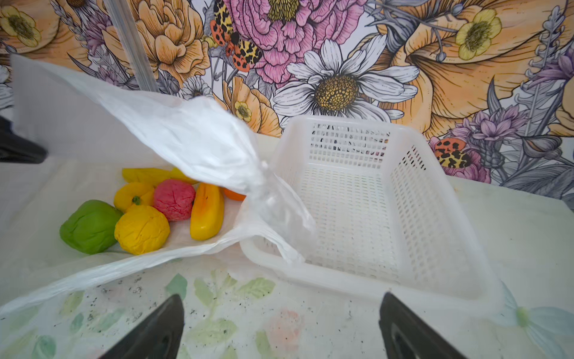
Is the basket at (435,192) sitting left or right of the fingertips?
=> right
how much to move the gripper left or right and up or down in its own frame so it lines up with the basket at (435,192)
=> 227 millimetres right, then 46 millimetres down
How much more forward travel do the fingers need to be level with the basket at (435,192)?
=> 195 millimetres
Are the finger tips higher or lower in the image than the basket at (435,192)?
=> lower
